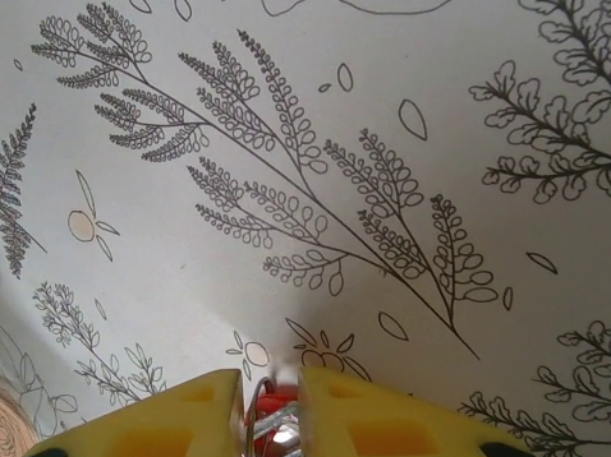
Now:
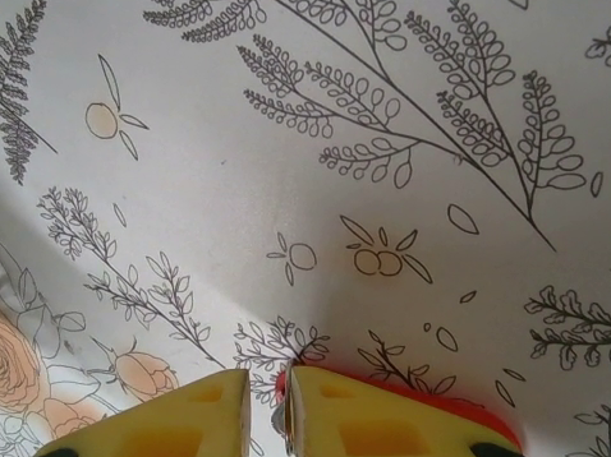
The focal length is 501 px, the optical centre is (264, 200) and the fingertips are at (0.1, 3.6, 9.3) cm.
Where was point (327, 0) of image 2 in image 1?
[258, 129]
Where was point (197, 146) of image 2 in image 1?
[160, 251]
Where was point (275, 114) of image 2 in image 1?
[223, 226]
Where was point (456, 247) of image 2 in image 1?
[390, 351]
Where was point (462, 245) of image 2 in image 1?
[394, 350]
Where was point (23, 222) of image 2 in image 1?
[22, 312]
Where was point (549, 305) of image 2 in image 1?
[480, 410]
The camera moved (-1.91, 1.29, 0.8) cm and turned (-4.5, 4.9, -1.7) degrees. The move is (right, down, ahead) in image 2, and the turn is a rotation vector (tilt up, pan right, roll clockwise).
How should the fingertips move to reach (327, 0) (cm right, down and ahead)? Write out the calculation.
In image 1: (258, 129)
Lens distortion: small
With the camera's turn undone = (258, 129) rotated by (4.5, -4.9, 1.7) degrees = (217, 87)
Disparity in x = 217 - 327 = -110 px
Pixels from centre = 217 - 264 = -47 px
Depth = (focal length × move right - pixels from centre × move ahead) / disparity = (501 × (-1.91) - (-47) × 0.8) / (-110) = (-956.91 - (-37.6)) / (-110) = -919.31 / (-110) = 8.4 cm
Right of the camera = (x - centre x) × depth / focal length = (327 - 264) × 8.4 / 501 = 1.1 cm
Down from the camera = (y - centre y) × depth / focal length = (0 - 200) × 8.4 / 501 = -3.4 cm
From the fingertips = (right, down, depth) - fingertips = (1.1, -3.4, 8.4) - (0.1, 3.6, 9.3) = (1.0, -7.0, -0.9) cm
Between the fingers? no
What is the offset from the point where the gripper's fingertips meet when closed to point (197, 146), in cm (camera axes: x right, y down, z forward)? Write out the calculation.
In image 1: (160, 251)
Lens distortion: small
With the camera's turn undone = (160, 251) rotated by (4.5, -4.9, 1.7) degrees = (114, 208)
Disparity in x = 114 - 197 = -83 px
Pixels from centre = 114 - 264 = -150 px
Depth = (focal length × move right - pixels from centre × move ahead) / disparity = (501 × (-1.91) - (-150) × 0.8) / (-83) = (-956.91 - (-120)) / (-83) = -836.91 / (-83) = 10.1 cm
Right of the camera = (x - centre x) × depth / focal length = (197 - 264) × 10.1 / 501 = -1.4 cm
Down from the camera = (y - centre y) × depth / focal length = (146 - 200) × 10.1 / 501 = -1.1 cm
From the fingertips = (right, down, depth) - fingertips = (-1.4, -1.1, 10.1) - (0.1, 3.6, 9.3) = (-1.5, -4.7, 0.8) cm
Between the fingers? no
